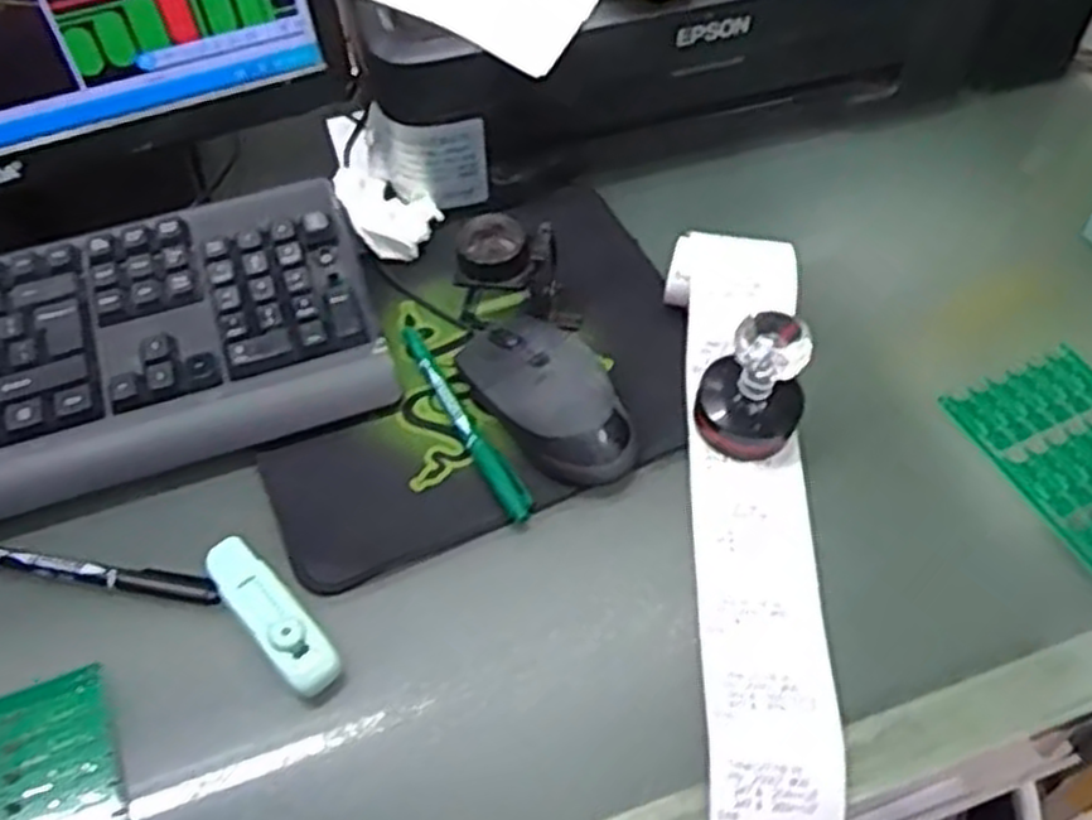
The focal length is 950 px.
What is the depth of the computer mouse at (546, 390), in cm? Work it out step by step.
Edges: (489, 325), (623, 477)
Real size across the view ≈ 10.5 cm
Size in the image = √((623 − 489)² + (477 − 325)²) = 203 px
Depth = focal length × real size / size in the image = 950 × 10.5 / 203 = 49.1 cm
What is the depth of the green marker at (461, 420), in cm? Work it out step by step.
Edges: (403, 327), (527, 518)
Real size across the view ≈ 12.1 cm
Size in the image = √((527 − 403)² + (518 − 327)²) = 228 px
Depth = focal length × real size / size in the image = 950 × 12.1 / 228 = 50.4 cm
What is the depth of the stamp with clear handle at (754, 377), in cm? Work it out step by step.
Edges: (753, 314), (753, 462)
Real size across the view ≈ 7.3 cm
Size in the image = 462 − 314 = 148 px
Depth = focal length × real size / size in the image = 950 × 7.3 / 148 = 46.9 cm
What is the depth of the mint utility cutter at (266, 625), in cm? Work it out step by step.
Edges: (216, 543), (329, 686)
Real size across the view ≈ 8.3 cm
Size in the image = √((329 − 216)² + (686 − 543)²) = 182 px
Depth = focal length × real size / size in the image = 950 × 8.3 / 182 = 43.3 cm
